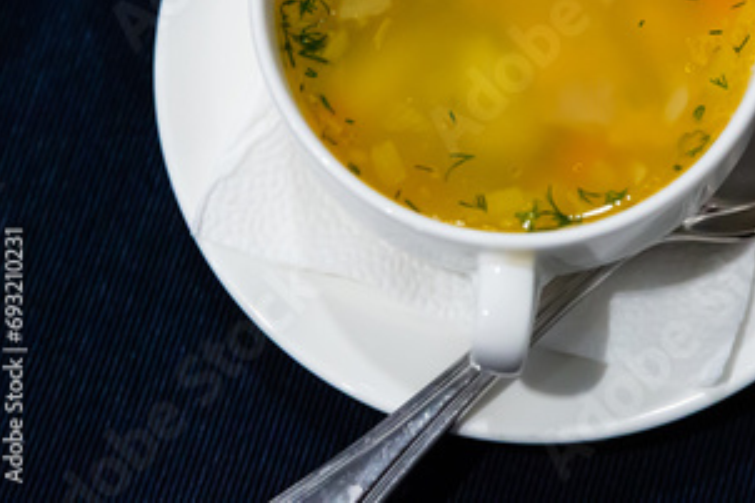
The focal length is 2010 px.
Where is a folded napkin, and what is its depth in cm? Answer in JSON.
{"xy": [343, 248], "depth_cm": 43.4}
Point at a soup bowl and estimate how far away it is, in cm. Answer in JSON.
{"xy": [481, 246], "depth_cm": 39.6}
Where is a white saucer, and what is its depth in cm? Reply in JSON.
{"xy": [373, 319], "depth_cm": 43.7}
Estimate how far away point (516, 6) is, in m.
0.43
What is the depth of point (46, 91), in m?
0.48
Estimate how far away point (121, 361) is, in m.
0.47
